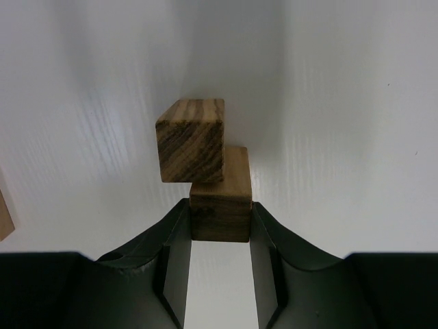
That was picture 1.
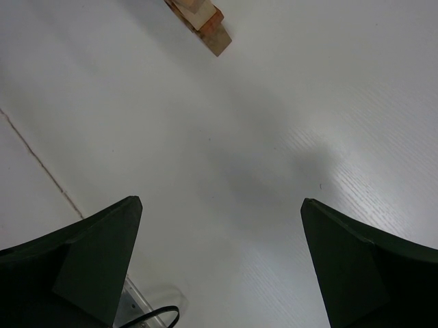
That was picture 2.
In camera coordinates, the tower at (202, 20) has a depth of 290 mm.
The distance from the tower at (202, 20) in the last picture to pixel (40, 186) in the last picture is 401 mm.
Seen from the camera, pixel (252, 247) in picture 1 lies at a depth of 123 mm.
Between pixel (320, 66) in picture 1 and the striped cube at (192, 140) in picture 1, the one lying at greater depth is pixel (320, 66) in picture 1.
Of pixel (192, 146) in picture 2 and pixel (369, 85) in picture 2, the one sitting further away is pixel (192, 146) in picture 2.
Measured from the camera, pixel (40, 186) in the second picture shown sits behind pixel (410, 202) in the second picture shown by 166 mm.
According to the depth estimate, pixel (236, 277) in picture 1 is 223 mm from the camera.
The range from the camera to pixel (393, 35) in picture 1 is 153 mm.
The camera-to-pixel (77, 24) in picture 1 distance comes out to 151 mm.
